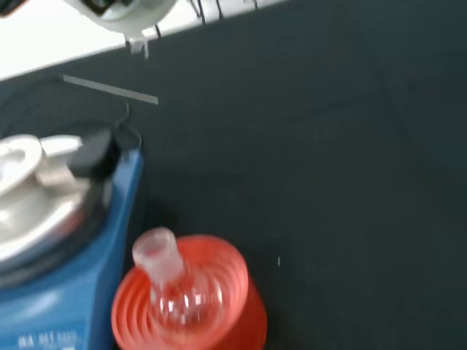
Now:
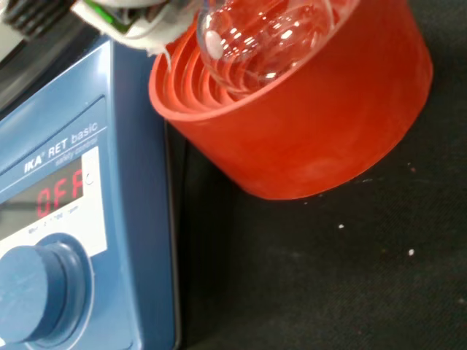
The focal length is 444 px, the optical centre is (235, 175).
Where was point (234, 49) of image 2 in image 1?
[165, 310]
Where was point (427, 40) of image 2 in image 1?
[267, 316]
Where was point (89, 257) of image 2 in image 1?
out of view
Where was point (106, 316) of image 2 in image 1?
out of view
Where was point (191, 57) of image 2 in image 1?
[139, 291]
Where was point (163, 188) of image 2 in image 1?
out of view
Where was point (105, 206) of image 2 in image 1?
out of view
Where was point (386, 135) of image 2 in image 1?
out of view
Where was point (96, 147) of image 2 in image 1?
out of view
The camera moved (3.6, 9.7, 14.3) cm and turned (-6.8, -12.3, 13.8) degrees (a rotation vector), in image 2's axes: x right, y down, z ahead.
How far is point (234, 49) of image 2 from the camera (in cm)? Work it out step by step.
Match in image 1: (165, 310)
Lens distortion: small
With the camera's turn undone = (165, 310) rotated by (6.8, 12.3, -13.8) degrees = (288, 255)
Shift in y = 255 − 49 = 206 px
Pixels from centre = 255 − 175 = 80 px
Depth = (focal length × move down − pixels from centre × move ahead) ÷ shift = (444 × 9.7 − 80 × 14.3) ÷ 206 = (4306.8 − 1144) ÷ 206 = 3162.8 ÷ 206 = 15.4 cm
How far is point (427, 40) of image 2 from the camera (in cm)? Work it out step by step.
Match in image 1: (267, 316)
Lens distortion: small
With the camera's turn undone = (267, 316) rotated by (6.8, 12.3, -13.8) degrees = (390, 242)
Shift in y = 242 − 40 = 202 px
Pixels from centre = 242 − 175 = 67 px
Depth = (focal length × move down − pixels from centre × move ahead) ÷ shift = (444 × 9.7 − 67 × 14.3) ÷ 202 = (4306.8 − 958.1) ÷ 202 = 3348.7 ÷ 202 = 16.6 cm
